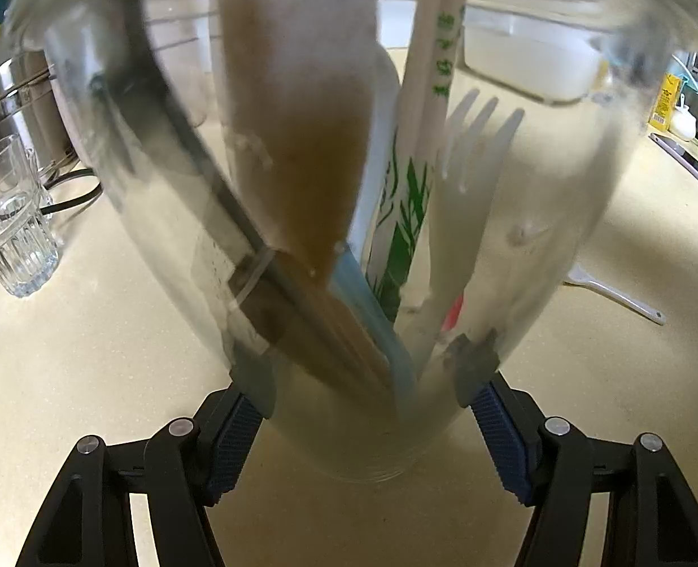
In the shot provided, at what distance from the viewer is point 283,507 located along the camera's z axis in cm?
12.0

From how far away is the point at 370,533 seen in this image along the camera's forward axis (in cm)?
11.2

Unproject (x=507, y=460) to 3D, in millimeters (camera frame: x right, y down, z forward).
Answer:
(41, 47, 76)

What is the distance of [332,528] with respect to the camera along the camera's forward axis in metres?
0.11

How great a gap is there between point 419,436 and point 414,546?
0.161ft

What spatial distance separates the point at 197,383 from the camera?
0.16 metres

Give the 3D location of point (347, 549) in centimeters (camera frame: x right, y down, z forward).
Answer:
(-0.2, 10.5, 10.7)

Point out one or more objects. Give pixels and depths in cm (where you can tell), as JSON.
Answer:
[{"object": "cream counter", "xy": [95, 371], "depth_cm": 15.8}, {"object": "phone", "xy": [685, 159]}, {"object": "white utensil", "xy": [618, 300], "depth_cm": 18.2}, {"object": "steel canister", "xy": [19, 105]}, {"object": "clear glass jar", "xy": [558, 224]}, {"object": "wooden utensil", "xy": [299, 122]}]

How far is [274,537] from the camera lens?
11.1 centimetres

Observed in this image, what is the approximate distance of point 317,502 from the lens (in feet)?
0.40

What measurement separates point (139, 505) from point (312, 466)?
0.276 ft

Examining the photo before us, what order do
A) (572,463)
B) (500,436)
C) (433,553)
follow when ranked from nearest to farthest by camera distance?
(572,463), (500,436), (433,553)

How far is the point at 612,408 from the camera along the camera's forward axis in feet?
0.45

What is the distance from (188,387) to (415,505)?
0.393 ft

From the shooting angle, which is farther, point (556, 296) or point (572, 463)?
point (556, 296)

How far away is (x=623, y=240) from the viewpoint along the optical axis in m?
0.22

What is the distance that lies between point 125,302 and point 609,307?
316mm

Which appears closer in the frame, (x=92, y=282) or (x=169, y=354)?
(x=169, y=354)
